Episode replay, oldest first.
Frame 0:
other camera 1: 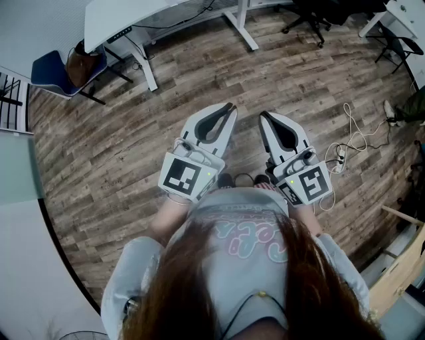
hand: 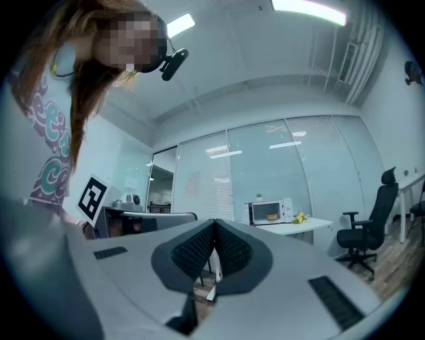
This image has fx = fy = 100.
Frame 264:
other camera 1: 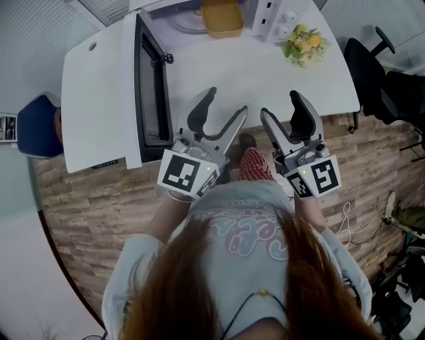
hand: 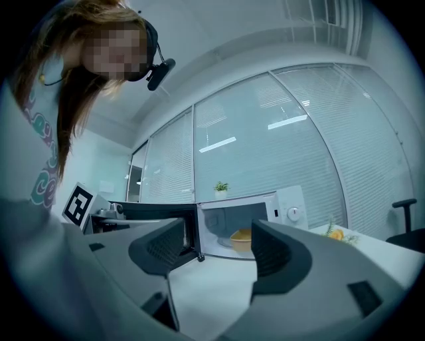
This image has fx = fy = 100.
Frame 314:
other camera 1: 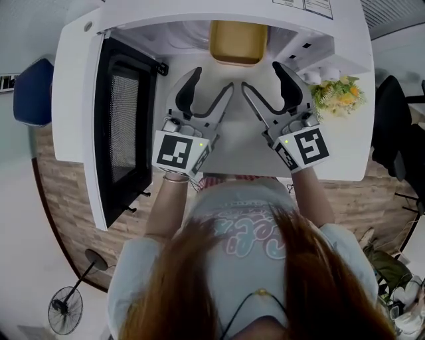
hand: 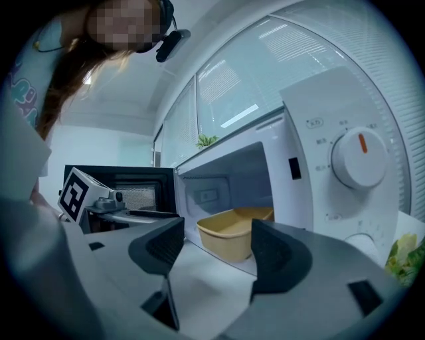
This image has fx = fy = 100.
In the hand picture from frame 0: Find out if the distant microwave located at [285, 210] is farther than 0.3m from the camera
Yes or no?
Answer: Yes
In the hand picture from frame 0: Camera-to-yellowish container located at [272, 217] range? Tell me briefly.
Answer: The depth is 0.86m.
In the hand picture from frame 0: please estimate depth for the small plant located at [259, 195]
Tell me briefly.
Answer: Roughly 1.04m from the viewpoint.
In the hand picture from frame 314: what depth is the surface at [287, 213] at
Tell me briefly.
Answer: The surface at [287, 213] sits about 0.10m away.
